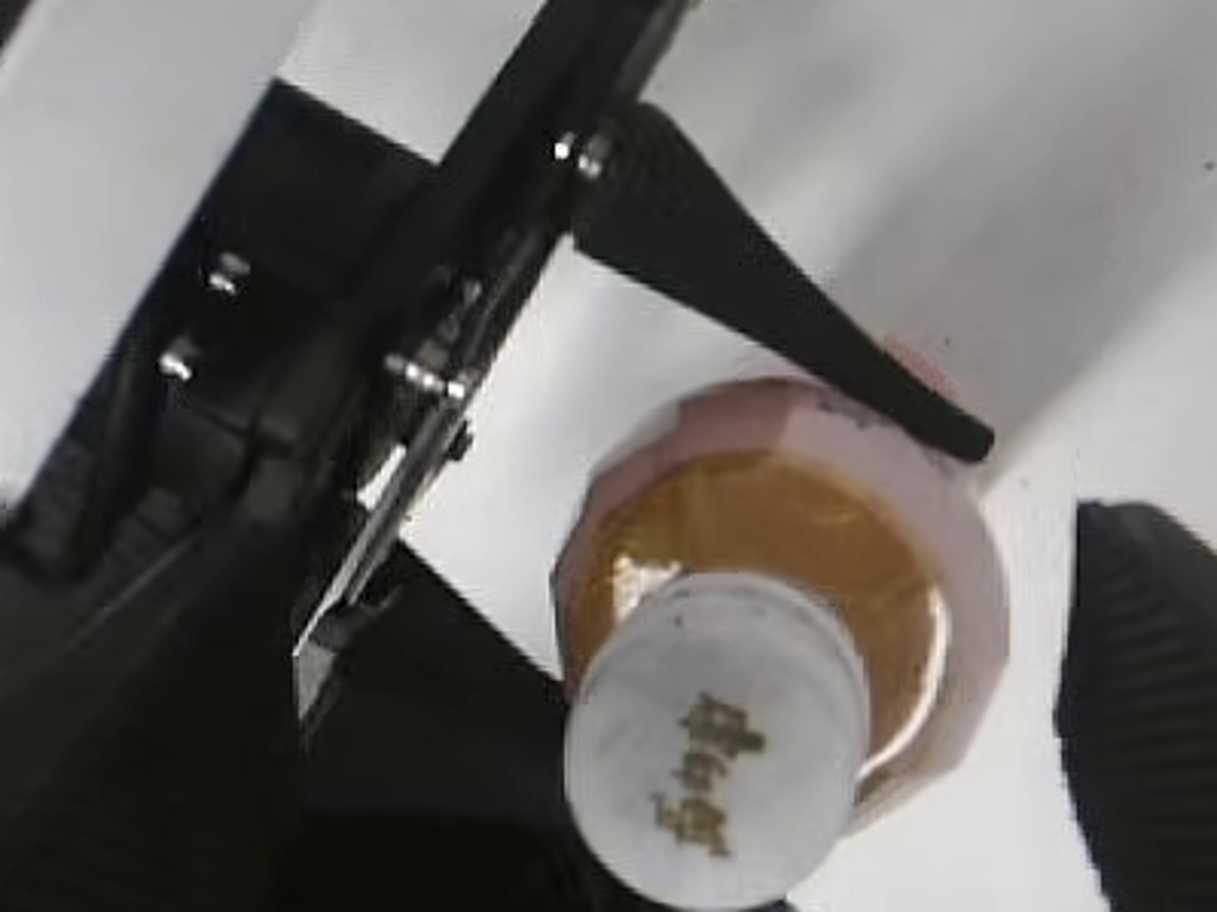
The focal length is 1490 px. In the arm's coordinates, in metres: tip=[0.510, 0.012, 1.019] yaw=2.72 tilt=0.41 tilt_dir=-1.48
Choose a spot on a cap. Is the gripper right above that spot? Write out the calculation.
Cap: at (718, 739)
Going straight down, the gripper lands at: (788, 468)
Gap right in the picture ≈ -0.001 m
Gap up in the picture ≈ -0.019 m
Picture right, in the arm's axes = (cos(yaw), sin(yaw)) = (cos(2.72), sin(2.72)) = (-0.912, 0.409)
Picture up, in the arm's axes = (-sin(yaw), cos(yaw)) = (-0.409, -0.912)
Move = gap right × picture right + gap up × picture up = -0.001 × (-0.912, 0.409) + (-0.019) × (-0.409, -0.912) = (0.009, 0.017) m
Goal = tip + move = (0.510, 0.012) + (0.009, 0.017) = (0.519, 0.029) m
Length of the move = √(0.009² + 0.017²) = 0.019 m
Lined up (within 0.02 m)? 0.019 < 0.02, so yes
